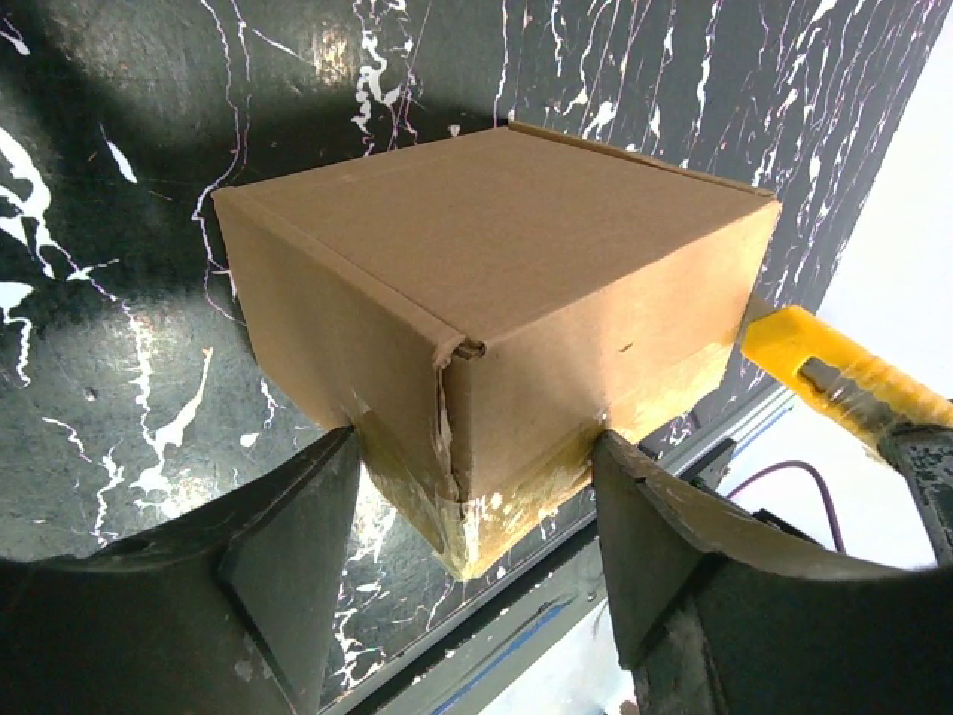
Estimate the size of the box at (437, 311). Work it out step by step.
Actual span ≈ 12.0 cm
Endpoints: (308, 414), (635, 155)
Span in pixels = √((635 - 308)² + (414 - 155)²) = 417 px
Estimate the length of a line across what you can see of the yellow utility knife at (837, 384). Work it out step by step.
Actual span ≈ 2.1 cm
Endpoints: (820, 411), (861, 347)
Span in pixels = √((861 - 820)² + (411 - 347)²) = 76 px
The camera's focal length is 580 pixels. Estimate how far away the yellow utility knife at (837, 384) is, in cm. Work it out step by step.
Depth = focal length × actual span / span in pixels = 580 × 2.1 / 76 = 16.0 cm
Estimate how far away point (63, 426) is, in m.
0.153
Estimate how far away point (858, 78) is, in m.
0.420
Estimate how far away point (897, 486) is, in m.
0.695
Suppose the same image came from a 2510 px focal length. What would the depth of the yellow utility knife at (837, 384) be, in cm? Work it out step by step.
Depth = focal length × actual span / span in pixels = 2510 × 2.1 / 76 = 69.4 cm
